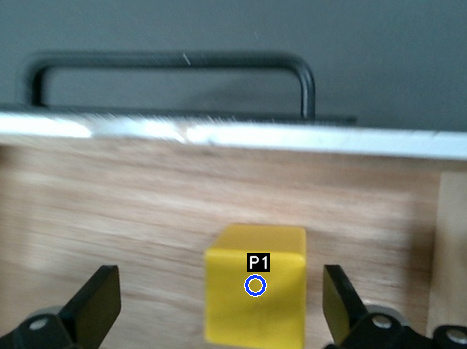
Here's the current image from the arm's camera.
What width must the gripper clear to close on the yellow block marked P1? 4.7 centimetres
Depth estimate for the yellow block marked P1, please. 15.6 centimetres
